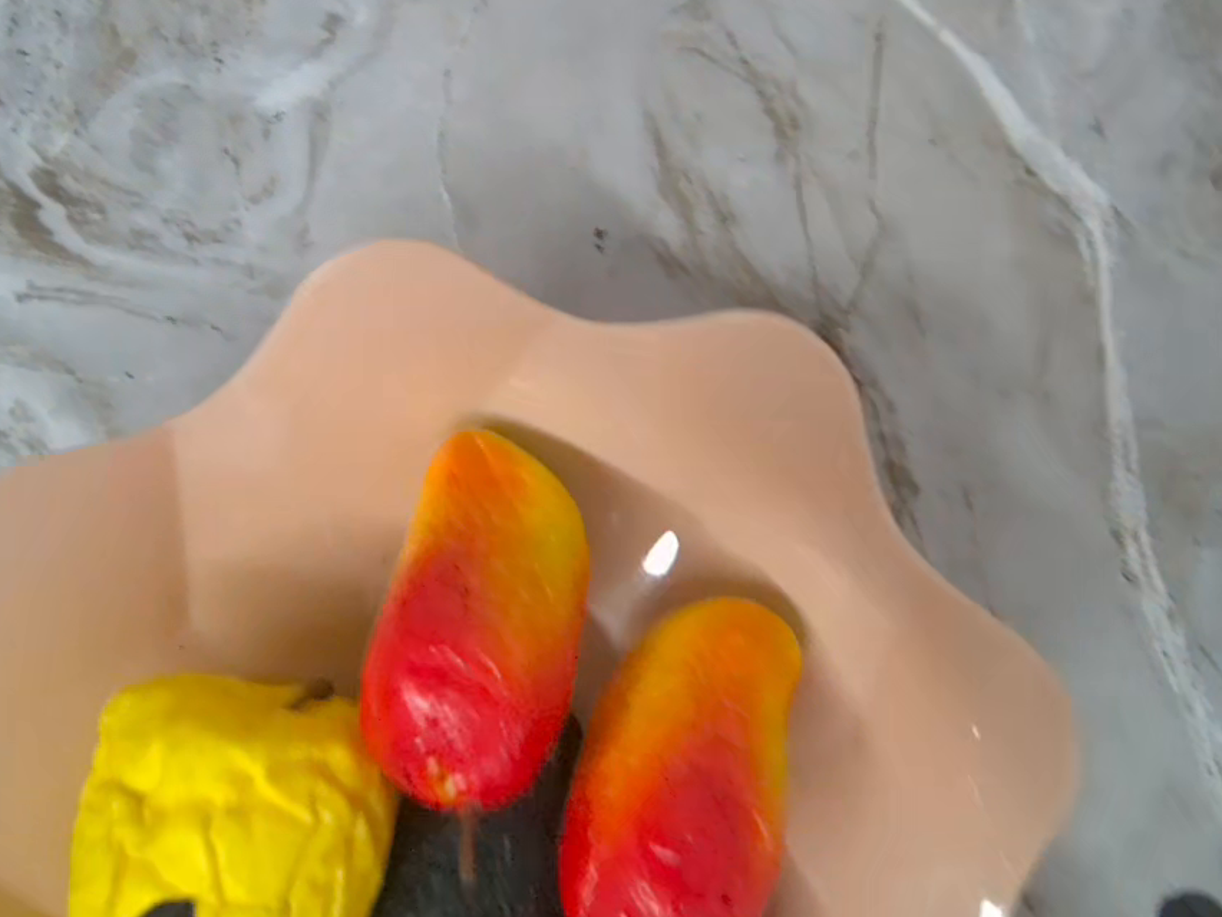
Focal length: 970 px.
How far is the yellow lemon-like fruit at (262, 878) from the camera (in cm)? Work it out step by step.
Physical span ≈ 5.7 cm
Edge pixels: (73, 831), (372, 906)
Apparent span = √((372 - 73)² + (906 - 831)²) = 308 px
Depth = focal length × physical span / apparent span = 970 × 5.7 / 308 = 18.0 cm
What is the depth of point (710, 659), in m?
0.217
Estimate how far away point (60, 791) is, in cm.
20.9
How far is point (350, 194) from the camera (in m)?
0.281
